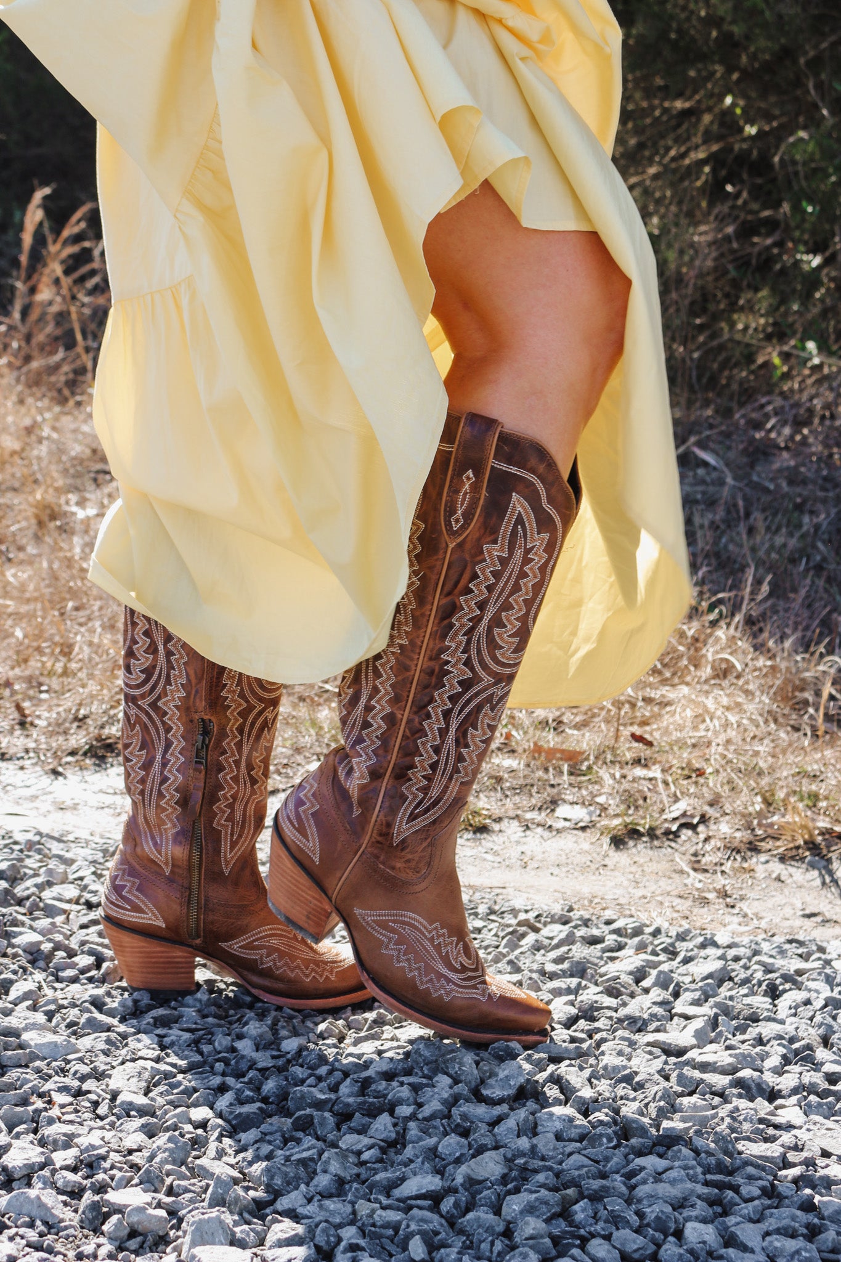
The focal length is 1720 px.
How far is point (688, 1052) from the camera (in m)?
1.365
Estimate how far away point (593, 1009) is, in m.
1.441
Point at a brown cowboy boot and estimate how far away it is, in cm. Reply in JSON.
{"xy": [430, 741], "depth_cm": 129.4}
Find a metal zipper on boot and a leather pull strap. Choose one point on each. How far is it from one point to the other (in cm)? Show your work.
Metal zipper on boot: at (197, 829), depth: about 140.4 cm
Leather pull strap: at (468, 475), depth: about 124.8 cm
Offset across the image: about 35.0 cm
Depth offset = 140.4 - 124.8 = 15.6 cm
Straight-line distance = sqrt(offset across the image^2 + depth offset^2) = sqrt(35.0^2 + 15.6^2) = 38.3 cm
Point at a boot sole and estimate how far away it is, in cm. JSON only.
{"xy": [327, 914], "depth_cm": 135.3}
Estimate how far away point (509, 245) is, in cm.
123.0
